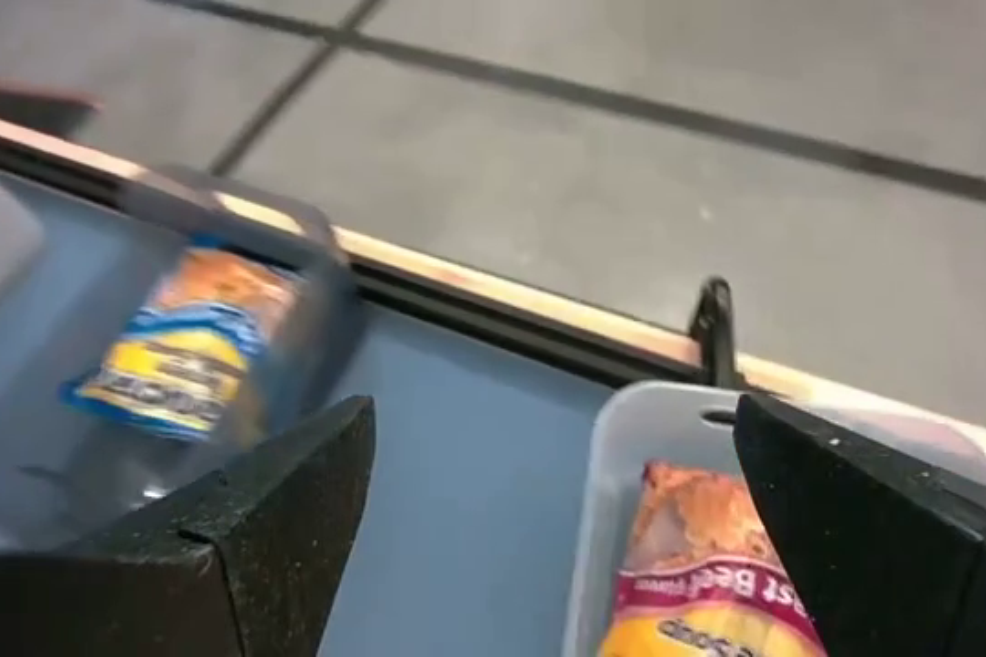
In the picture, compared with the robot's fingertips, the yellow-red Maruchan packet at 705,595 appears lower.
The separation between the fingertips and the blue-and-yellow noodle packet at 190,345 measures 27.6 cm.
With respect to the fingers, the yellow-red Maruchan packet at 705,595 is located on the right.
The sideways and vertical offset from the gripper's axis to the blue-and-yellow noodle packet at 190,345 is 18.2 cm left and 6.4 cm down.
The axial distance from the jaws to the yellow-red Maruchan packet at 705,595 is 7.1 cm.
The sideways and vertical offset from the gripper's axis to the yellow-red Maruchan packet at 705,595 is 5.9 cm right and 11.0 cm down.
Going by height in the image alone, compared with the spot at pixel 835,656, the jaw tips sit higher.
